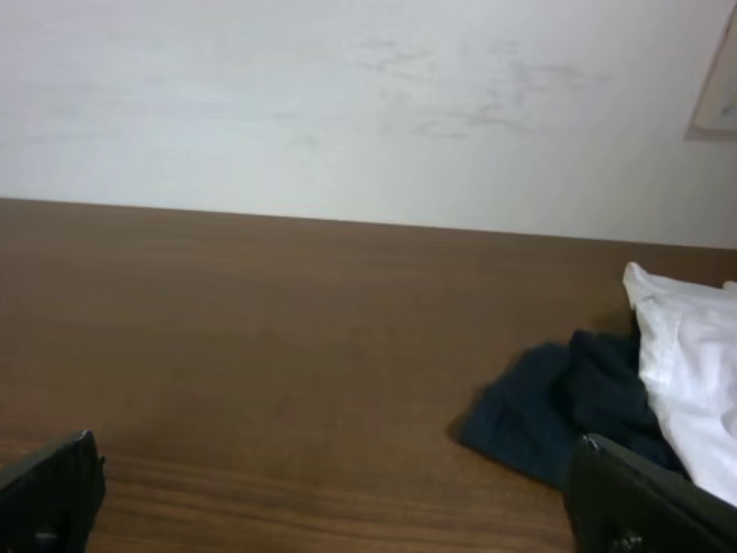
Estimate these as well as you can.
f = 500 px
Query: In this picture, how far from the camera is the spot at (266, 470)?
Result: ~0.297 meters.
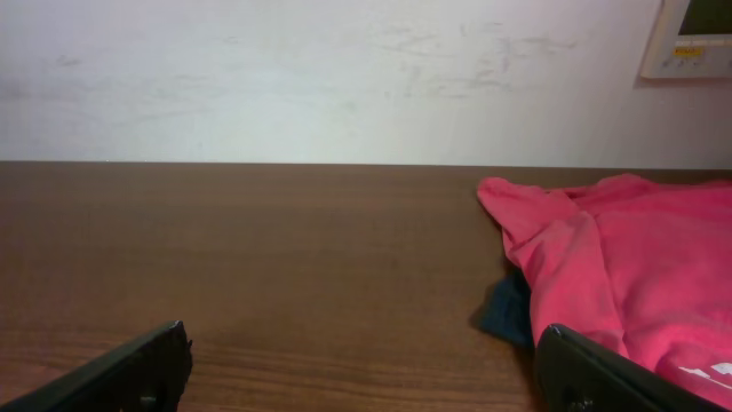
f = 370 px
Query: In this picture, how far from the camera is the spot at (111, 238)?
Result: ~0.458 meters.
